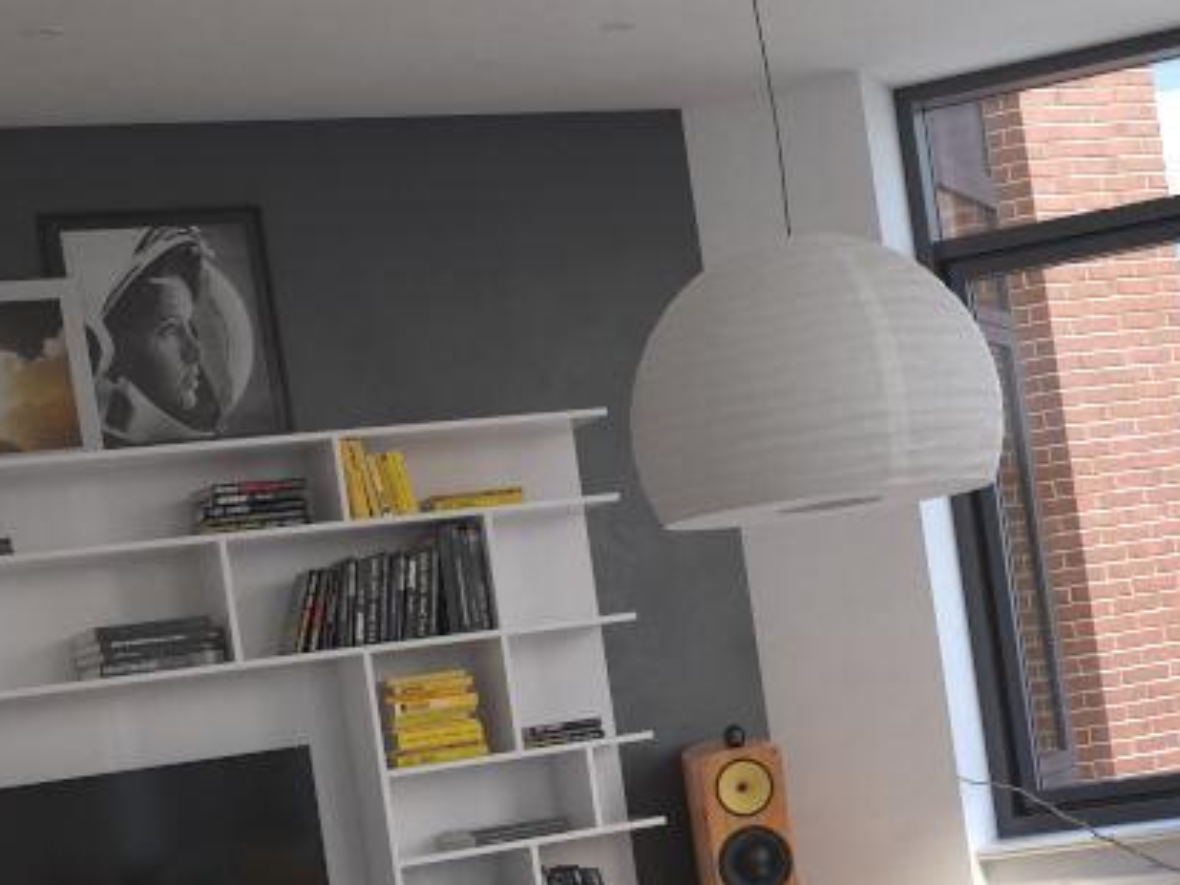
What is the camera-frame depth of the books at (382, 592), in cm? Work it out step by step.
Edges: (382, 554), (382, 641)
Real span across the line of sight ≈ 24.5 cm
Span in pixels = 641 - 554 = 87 px
Focal length ≈ 2540 px
Depth = focal length * real span / span in pixels = 2540 * 24.5 / 87 = 715.3 cm
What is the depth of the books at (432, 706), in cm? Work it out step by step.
Edges: (386, 714), (479, 703)
Real span across the line of sight ≈ 26.8 cm
Span in pixels = sqrt((479 - 386)^2 + (714 - 703)^2) = 94 px
Depth = focal length * real span / span in pixels = 2540 * 26.8 / 94 = 724.2 cm
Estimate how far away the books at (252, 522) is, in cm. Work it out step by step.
Edges: (193, 532), (307, 514)
Real span across the line of sight ≈ 31.8 cm
Span in pixels = sqrt((307 - 193)^2 + (532 - 514)^2) = 115 px
Depth = focal length * real span / span in pixels = 2540 * 31.8 / 115 = 702.4 cm
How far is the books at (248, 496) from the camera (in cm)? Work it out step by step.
Edges: (194, 502), (305, 491)
Real span across the line of sight ≈ 30.9 cm
Span in pixels = sqrt((305 - 194)^2 + (502 - 491)^2) = 112 px
Depth = focal length * real span / span in pixels = 2540 * 30.9 / 112 = 700.8 cm
